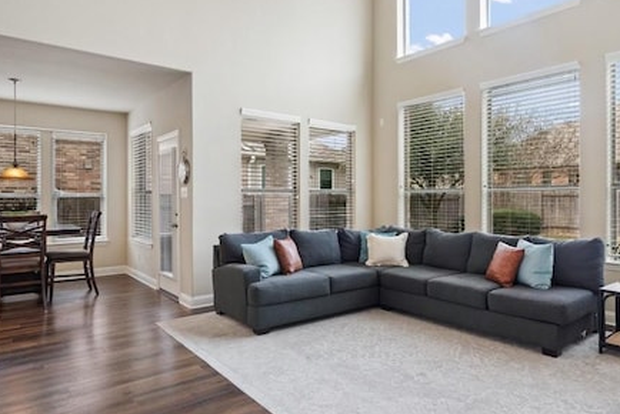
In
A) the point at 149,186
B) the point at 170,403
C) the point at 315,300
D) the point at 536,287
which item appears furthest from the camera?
the point at 149,186

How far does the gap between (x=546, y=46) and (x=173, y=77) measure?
4303mm

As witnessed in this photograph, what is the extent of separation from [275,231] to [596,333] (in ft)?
11.4

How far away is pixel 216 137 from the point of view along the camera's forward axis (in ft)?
17.9

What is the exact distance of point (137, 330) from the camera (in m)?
4.55

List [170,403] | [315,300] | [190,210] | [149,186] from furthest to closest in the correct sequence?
[149,186]
[190,210]
[315,300]
[170,403]

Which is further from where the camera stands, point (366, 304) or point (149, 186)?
point (149, 186)

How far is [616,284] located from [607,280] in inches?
26.5

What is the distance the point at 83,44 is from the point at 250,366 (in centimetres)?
350

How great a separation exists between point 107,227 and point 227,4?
4280 millimetres

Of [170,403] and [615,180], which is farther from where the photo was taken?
[615,180]

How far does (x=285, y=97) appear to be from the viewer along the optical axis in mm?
6011

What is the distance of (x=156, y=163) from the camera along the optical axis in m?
6.49

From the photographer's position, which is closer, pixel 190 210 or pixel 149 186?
pixel 190 210

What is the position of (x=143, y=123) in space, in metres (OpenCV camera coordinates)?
(-2.47, -1.27, 6.98)

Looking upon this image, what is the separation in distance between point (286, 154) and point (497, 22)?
124 inches

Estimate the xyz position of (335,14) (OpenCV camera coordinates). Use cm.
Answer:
(38, -282, 646)

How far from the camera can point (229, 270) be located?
4.69 meters

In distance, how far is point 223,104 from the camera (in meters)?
5.52

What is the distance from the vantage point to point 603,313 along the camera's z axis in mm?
3379

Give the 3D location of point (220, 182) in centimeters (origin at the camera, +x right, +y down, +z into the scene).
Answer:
(-105, -31, 552)

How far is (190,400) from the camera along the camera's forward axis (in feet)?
9.81

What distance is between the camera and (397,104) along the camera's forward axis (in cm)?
645
